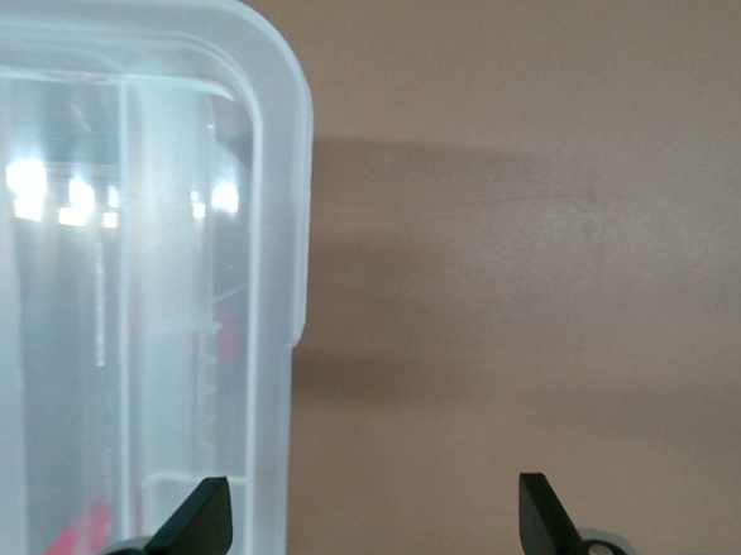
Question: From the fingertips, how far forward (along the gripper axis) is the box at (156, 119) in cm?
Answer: 13

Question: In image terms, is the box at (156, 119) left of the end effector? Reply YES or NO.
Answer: YES

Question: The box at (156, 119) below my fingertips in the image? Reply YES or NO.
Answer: NO

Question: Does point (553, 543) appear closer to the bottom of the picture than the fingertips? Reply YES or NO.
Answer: YES

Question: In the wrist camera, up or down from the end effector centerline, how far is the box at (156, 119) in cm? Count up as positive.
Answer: 15

